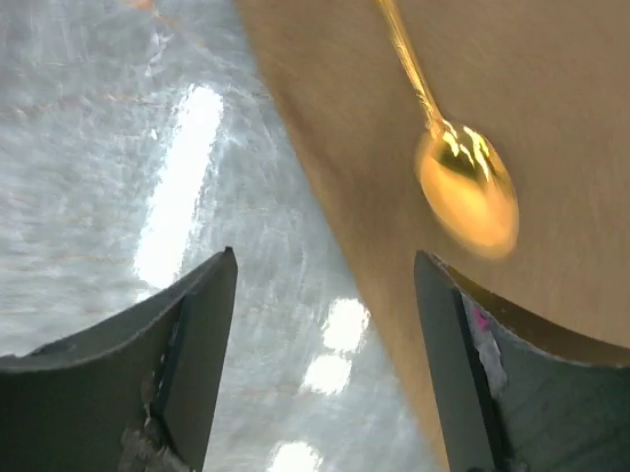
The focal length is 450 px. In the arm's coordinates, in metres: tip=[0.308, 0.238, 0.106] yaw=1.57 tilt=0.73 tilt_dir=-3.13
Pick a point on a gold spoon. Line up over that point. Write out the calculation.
Gold spoon: at (465, 183)
Going straight down, the gripper lands at: (328, 213)
Error right in the picture ≈ 0.067 m
Error up in the picture ≈ 0.018 m
Picture right, in the arm's axes = (cos(yaw), sin(yaw)) = (cos(1.57), sin(1.57)) = (0.001, 1.000)
Picture up, in the arm's axes = (-sin(yaw), cos(yaw)) = (-1.000, 0.001)
Move = error right × picture right + error up × picture up = 0.067 × (0.001, 1.000) + 0.018 × (-1.000, 0.001) = (-0.018, 0.067) m
Goal = tip + move = (0.308, 0.238) + (-0.018, 0.067) = (0.290, 0.305) m
Length of the move = √((-0.018)² + 0.067²) = 0.069 m
Lined up before moving (within 0.02 m)? 0.069 ≥ 0.02, so no
